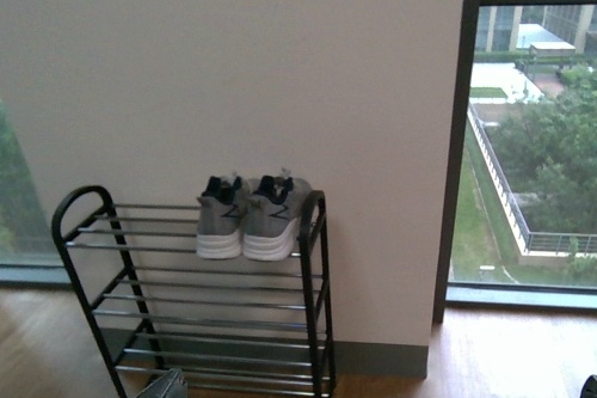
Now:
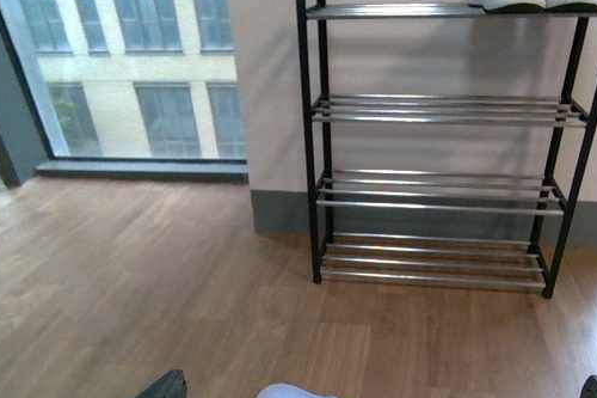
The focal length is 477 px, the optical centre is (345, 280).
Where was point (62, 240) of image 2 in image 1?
hidden
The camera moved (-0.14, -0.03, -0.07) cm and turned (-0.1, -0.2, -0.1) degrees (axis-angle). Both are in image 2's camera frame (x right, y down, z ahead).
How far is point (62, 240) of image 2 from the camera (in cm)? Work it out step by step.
Same point in image 1: hidden, so can't triangulate
Depth by eye ≈ 122.9 cm
